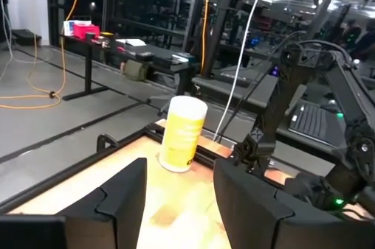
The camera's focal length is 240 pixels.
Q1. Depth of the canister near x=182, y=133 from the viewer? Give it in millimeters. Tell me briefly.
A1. The canister near x=182, y=133 sits 679 mm from the camera.

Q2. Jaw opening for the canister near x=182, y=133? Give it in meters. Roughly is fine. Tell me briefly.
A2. A gripper closing on the canister near x=182, y=133 needs an opening of about 0.10 m.

